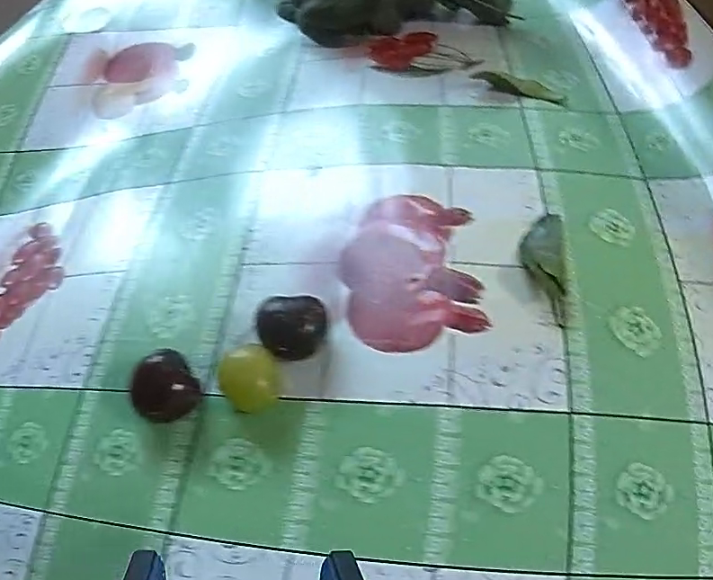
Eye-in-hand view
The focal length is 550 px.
Q1. Measure the spot at column 490, row 528 to the spot at column 626, row 88, straight line.
A. 19.2 cm
B. 13.0 cm
C. 41.8 cm
D. 28.3 cm
A1. D

Q2. Give the depth of the spot at column 490, row 528 relative to the camera.
A. 16.9 cm
B. 27.6 cm
C. 10.4 cm
A2. A

Q3. Which one is more distant from the lens: the spot at column 378, row 321 or the spot at column 152, row 197?
A. the spot at column 152, row 197
B. the spot at column 378, row 321
A3. A

Q4. Using depth, how far is the spot at column 526, row 501 from the spot at column 152, row 197?
A. 48.3 cm
B. 12.7 cm
C. 94.3 cm
D. 24.8 cm
A4. D

Q5. Between the spot at column 526, row 501 and the spot at column 626, row 88, which is at greater depth?
A. the spot at column 526, row 501
B. the spot at column 626, row 88
A5. B

Q6. Say the depth of the spot at column 588, row 426.
A. 6.3 cm
B. 18.8 cm
C. 32.3 cm
D. 10.9 cm
A6. B

Q7. Can you tell how far the spot at column 423, row 545 is from the camera?
A. 27.1 cm
B. 16.8 cm
A7. B

